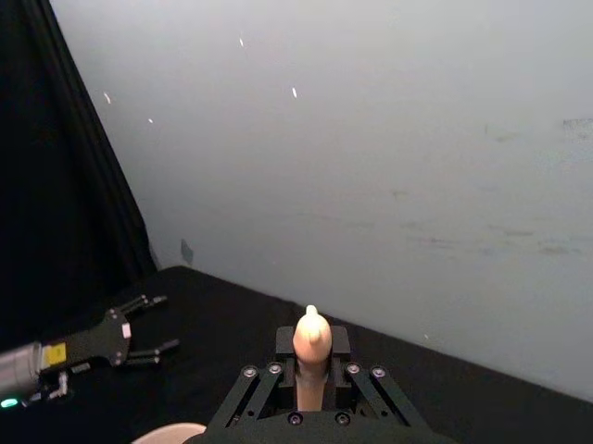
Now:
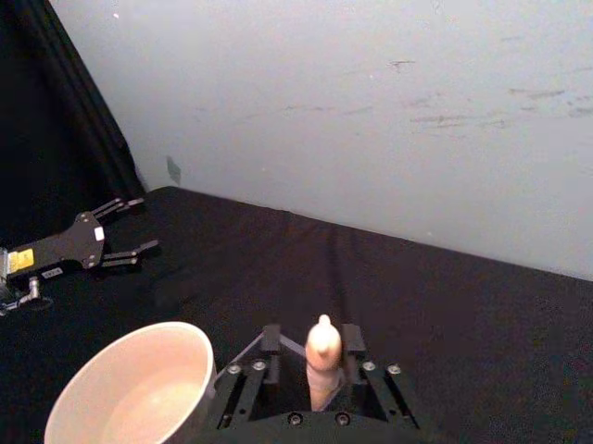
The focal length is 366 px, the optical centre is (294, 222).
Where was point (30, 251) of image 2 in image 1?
[63, 345]
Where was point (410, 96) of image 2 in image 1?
[406, 219]
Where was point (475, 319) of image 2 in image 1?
[470, 430]
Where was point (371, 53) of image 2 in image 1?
[372, 182]
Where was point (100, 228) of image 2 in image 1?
[127, 326]
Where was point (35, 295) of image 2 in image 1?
[64, 391]
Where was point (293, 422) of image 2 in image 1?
on the gripper
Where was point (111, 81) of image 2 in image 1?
[137, 170]
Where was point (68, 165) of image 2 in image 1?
[87, 241]
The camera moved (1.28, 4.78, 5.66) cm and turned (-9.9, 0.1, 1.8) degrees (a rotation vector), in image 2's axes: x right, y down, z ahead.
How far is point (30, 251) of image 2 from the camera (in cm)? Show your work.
Match in image 1: (63, 345)
Lens distortion: small
Without the rotation = (63, 345) rotated by (9.9, -0.1, -1.8) degrees = (75, 285)
Disparity in x = 75 - 30 = 45 px
Pixels from centre = 75 - 294 = -219 px
Depth = (focal length * move right - pixels from centre * move ahead) / disparity = (366 * 1.28 - (-219) * 5.66) / 45 = (468.48 - (-1239.54)) / 45 = 1708.02 / 45 = 38.0 cm
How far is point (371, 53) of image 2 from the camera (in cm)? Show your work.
Match in image 1: (372, 182)
Lens distortion: small
Without the rotation = (372, 182) rotated by (9.9, -0.1, -1.8) degrees = (372, 114)
Disparity in y = 114 - 53 = 61 px
Pixels from centre = 114 - 222 = -108 px
Depth = (focal length * move down - pixels from centre * move ahead) / disparity = (366 * 4.78 - (-108) * 5.66) / 61 = (1749.48 - (-611.28)) / 61 = 2360.76 / 61 = 38.7 cm
